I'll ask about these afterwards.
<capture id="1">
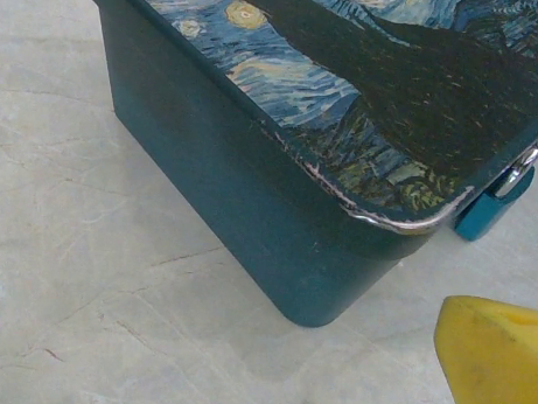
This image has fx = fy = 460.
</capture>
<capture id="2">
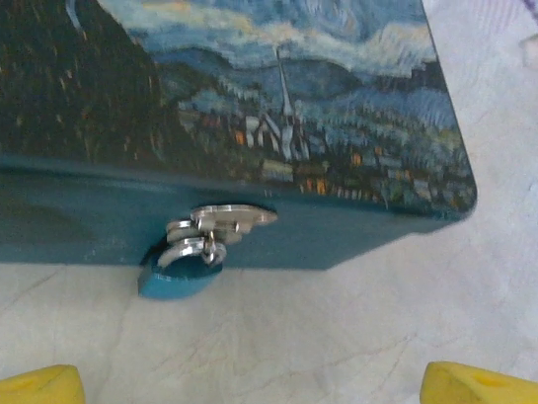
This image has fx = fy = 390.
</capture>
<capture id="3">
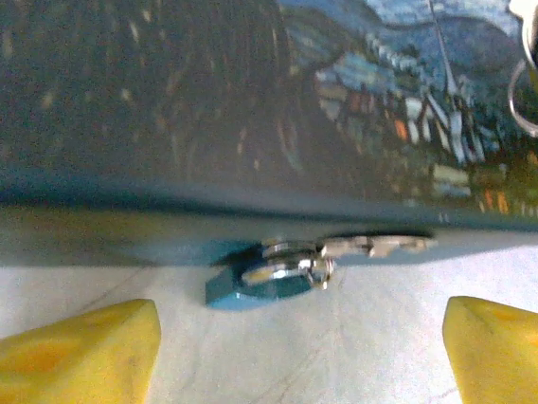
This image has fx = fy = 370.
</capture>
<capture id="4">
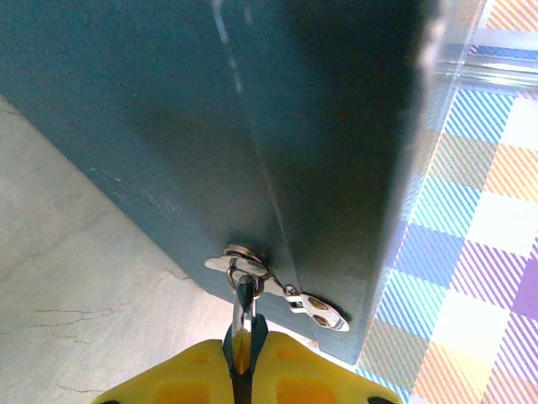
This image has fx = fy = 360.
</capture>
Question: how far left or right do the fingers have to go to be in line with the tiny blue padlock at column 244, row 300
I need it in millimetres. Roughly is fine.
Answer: right 1 millimetre

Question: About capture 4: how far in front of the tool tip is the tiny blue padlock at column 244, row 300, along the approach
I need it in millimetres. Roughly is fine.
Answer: 7 millimetres

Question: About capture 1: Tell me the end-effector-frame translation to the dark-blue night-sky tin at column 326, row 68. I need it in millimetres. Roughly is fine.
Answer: right 29 millimetres, up 42 millimetres and forward 38 millimetres

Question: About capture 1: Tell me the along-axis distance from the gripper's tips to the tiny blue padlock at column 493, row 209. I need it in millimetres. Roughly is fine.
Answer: 61 millimetres

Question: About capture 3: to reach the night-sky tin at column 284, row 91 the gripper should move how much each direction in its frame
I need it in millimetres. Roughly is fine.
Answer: left 2 millimetres, up 62 millimetres and back 23 millimetres

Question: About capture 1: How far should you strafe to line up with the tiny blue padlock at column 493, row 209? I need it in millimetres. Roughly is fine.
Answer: right 98 millimetres

